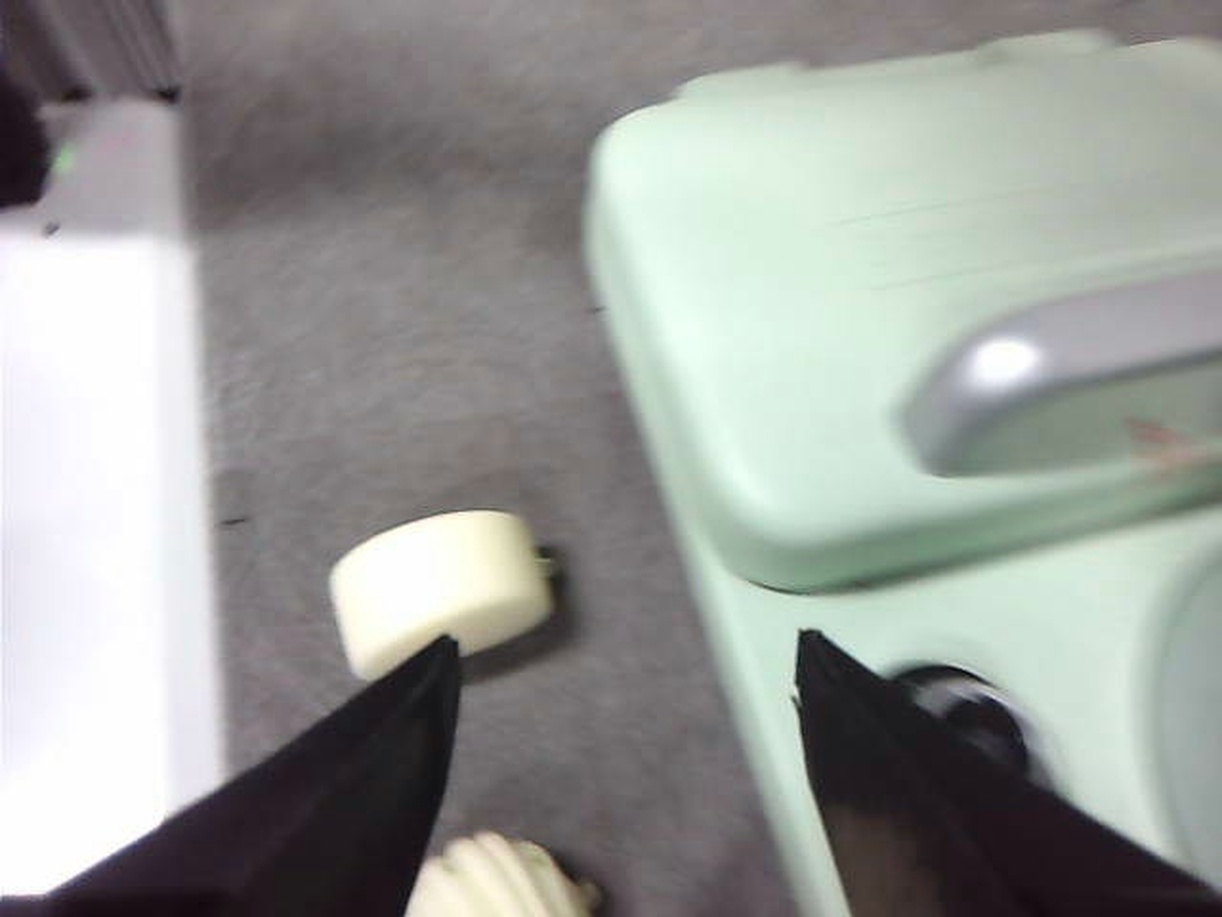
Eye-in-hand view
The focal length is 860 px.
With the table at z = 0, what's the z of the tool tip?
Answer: The tips are 0.157 m up.
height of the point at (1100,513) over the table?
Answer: It's 0.070 m up.
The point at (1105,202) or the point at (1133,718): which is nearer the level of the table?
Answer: The point at (1133,718) is lower.
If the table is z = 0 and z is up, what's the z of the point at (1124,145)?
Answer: It's 0.090 m up.
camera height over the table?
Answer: It's 0.279 m up.
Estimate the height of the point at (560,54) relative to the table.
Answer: Its height is 0.000 m.
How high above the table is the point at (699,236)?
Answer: Its height is 0.088 m.
